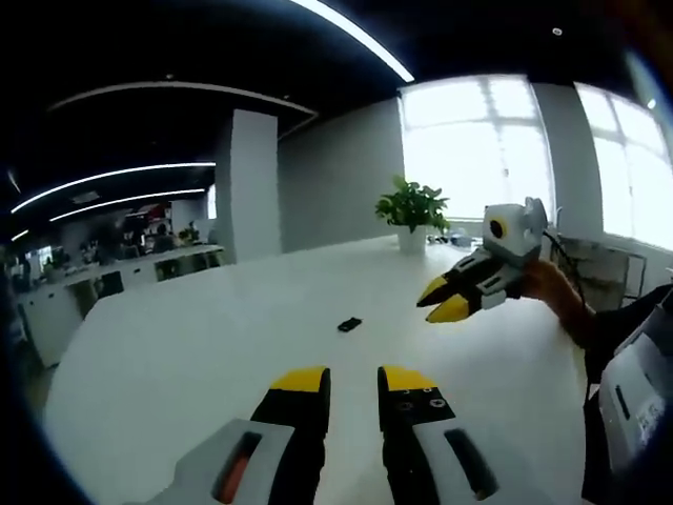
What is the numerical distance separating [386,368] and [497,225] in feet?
0.75

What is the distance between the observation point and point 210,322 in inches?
14.26

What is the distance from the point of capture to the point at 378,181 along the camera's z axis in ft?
9.48

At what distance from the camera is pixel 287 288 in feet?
1.94

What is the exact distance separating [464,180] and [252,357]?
2.75m

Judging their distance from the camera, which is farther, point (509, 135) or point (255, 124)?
point (255, 124)

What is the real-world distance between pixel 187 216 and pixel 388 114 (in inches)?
183.67

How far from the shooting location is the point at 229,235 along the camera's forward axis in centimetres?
290.5

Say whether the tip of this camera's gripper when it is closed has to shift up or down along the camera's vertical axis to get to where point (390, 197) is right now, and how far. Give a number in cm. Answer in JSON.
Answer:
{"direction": "up", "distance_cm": 39.8}

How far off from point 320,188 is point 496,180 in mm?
2611

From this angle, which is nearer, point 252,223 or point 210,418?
point 210,418

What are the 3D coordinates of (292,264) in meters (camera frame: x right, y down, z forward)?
(-0.226, 0.008, 0.926)

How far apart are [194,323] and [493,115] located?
3136mm

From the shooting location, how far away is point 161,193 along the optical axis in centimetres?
352.3

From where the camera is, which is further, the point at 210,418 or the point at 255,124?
the point at 255,124

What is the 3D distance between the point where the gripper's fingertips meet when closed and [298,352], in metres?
0.18

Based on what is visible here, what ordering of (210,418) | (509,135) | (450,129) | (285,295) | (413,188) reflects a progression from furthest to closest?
(450,129)
(509,135)
(413,188)
(285,295)
(210,418)

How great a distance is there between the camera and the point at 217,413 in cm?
14.9

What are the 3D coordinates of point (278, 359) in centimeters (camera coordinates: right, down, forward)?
(-8.9, 12.5, 26.2)

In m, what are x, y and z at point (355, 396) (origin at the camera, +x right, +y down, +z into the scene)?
(0.010, 0.134, 0.195)

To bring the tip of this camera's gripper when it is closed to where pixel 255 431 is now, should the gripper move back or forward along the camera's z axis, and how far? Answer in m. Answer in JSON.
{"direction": "back", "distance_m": 0.072}

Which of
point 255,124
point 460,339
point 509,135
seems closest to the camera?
point 460,339

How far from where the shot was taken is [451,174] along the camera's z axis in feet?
7.68

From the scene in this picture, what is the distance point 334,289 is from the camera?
22.70 inches

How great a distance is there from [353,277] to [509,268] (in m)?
0.50

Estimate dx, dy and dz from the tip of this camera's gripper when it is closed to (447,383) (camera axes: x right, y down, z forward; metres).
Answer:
(0.114, 0.082, 0.077)

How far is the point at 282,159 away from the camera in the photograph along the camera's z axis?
12.833 ft
